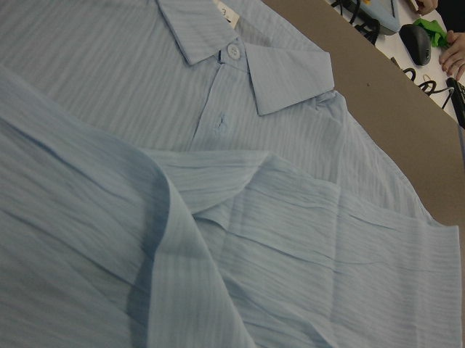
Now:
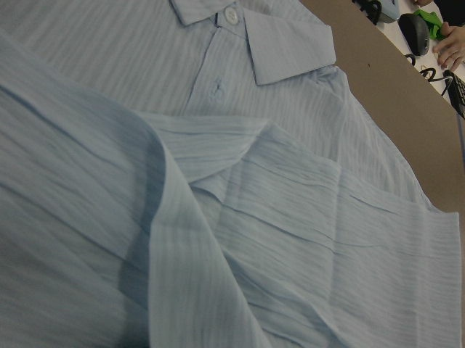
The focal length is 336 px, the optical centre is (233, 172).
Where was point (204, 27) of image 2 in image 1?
[208, 64]
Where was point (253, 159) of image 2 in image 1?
[255, 186]
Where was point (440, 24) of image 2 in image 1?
[442, 32]
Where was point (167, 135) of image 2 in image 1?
[175, 170]
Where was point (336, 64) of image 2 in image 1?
[335, 89]
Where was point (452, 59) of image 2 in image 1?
[456, 66]
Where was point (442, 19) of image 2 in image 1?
[444, 27]
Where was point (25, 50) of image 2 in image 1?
[49, 101]
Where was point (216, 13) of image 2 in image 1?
[220, 50]
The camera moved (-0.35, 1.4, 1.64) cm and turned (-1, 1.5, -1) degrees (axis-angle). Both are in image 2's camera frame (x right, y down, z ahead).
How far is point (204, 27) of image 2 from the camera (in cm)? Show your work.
Match in image 1: (208, 64)
Lens distortion: small
Corrected for the turn = (208, 64) rotated by (1, -1.5, 1) degrees = (201, 57)
Disparity in y = 57 − 27 = 30 px
Pixels from centre = 57 − 172 = -115 px
Depth = (focal length × move down − pixels from centre × move ahead) / disparity = (336 × 1.4 − (-115) × 1.64) / 30 = (470.4 − (-188.6)) / 30 = 659 / 30 = 22.0 cm
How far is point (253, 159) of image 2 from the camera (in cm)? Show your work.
Match in image 1: (255, 186)
Lens distortion: small
Corrected for the turn = (255, 186) rotated by (1, -1.5, 1) degrees = (246, 180)
Disparity in y = 180 − 159 = 21 px
Pixels from centre = 180 − 172 = 8 px
Depth = (focal length × move down − pixels from centre × move ahead) / disparity = (336 × 1.4 − 8 × 1.64) / 21 = (470.4 − 13.12) / 21 = 457.28 / 21 = 21.8 cm
